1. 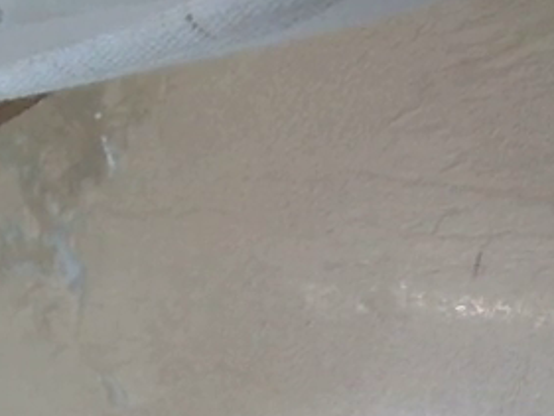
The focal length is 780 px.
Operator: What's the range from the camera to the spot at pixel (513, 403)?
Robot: 18.0 cm
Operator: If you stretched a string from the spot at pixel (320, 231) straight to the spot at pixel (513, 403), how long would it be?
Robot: 6.5 cm
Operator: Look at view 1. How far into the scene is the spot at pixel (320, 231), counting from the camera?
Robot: 20.3 cm
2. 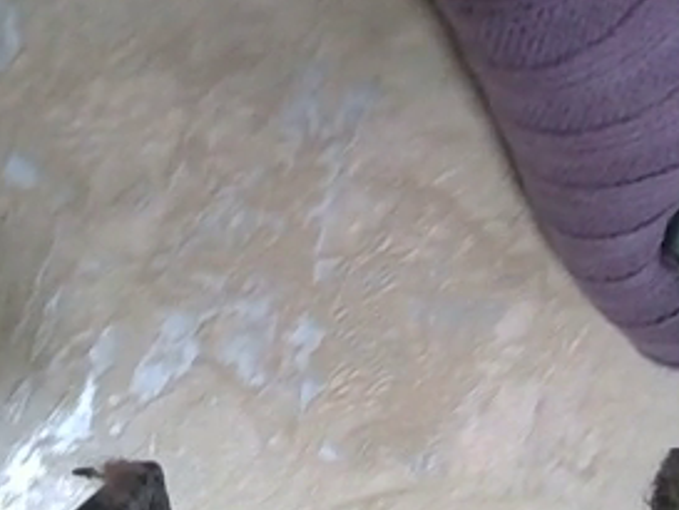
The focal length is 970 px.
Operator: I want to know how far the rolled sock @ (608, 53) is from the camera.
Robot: 11.9 cm
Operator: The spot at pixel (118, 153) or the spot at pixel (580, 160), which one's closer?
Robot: the spot at pixel (118, 153)
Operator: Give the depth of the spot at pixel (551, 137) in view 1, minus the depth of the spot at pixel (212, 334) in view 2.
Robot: 3.8 cm
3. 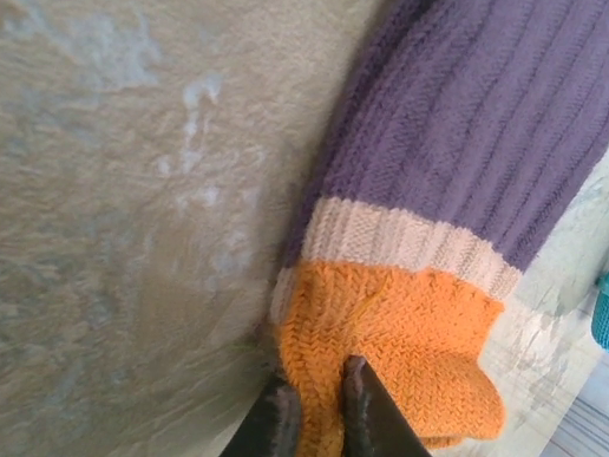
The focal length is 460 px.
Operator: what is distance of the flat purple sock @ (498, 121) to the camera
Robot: 9.7 cm
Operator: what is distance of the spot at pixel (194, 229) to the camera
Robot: 7.0 cm
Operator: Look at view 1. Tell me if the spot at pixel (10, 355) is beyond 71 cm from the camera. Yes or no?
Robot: no
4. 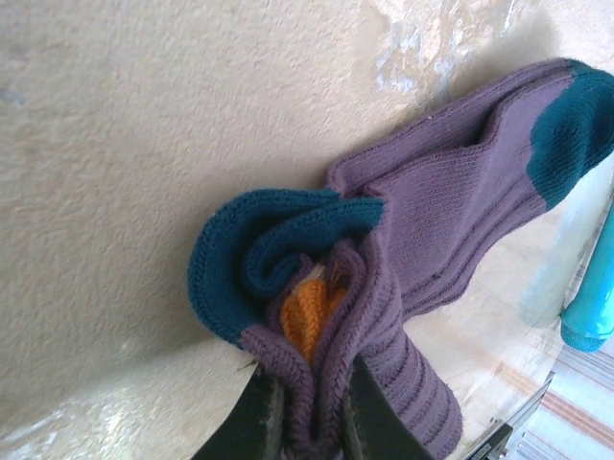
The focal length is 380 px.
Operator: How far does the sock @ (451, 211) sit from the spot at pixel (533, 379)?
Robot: 51.8 cm
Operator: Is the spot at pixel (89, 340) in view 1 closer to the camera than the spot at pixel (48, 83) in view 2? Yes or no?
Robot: no
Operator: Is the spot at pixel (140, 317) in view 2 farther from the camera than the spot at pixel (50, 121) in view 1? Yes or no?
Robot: no
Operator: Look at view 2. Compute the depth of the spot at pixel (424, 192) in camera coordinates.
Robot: 14.0 cm
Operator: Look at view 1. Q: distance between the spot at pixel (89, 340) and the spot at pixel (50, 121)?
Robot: 7.1 cm
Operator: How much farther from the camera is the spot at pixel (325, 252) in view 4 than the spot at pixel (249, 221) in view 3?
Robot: 2.1 cm
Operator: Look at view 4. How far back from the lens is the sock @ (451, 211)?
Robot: 12.5 cm
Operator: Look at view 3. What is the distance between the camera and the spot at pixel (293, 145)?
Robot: 7.5 cm
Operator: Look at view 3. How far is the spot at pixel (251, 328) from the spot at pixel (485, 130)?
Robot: 6.3 cm
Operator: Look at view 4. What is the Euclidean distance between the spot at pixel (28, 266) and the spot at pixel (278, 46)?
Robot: 6.4 cm
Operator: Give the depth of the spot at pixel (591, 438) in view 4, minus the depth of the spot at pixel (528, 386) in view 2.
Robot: 42.3 cm
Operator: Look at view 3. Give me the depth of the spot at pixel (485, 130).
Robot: 9.5 cm
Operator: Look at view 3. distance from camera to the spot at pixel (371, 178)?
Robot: 8.0 cm
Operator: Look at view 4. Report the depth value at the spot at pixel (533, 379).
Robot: 51.1 cm
